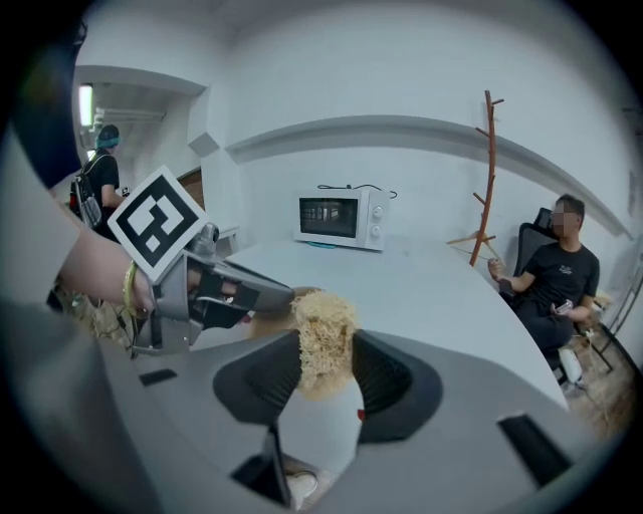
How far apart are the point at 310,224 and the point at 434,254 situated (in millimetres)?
591

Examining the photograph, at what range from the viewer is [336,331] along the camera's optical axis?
3.83 inches

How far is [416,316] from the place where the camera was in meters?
0.290

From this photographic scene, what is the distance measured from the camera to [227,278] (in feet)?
0.392

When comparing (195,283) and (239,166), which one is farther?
(239,166)

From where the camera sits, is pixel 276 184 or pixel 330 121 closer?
pixel 330 121

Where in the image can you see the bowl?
[268,322]

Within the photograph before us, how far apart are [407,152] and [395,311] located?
0.978 metres

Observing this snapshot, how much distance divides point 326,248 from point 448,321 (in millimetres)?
523

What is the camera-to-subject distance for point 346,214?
610mm

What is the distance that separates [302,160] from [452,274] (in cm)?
114.8

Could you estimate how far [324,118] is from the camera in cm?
74.9

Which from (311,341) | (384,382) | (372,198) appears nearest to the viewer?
(384,382)

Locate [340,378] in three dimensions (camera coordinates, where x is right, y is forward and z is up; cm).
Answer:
(1.0, 9.7, -9.5)

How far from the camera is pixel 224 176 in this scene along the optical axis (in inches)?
45.25

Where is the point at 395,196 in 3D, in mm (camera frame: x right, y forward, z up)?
(438, 888, 382)

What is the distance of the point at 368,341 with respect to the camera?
0.277 ft

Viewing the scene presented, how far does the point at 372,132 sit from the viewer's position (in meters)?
0.804
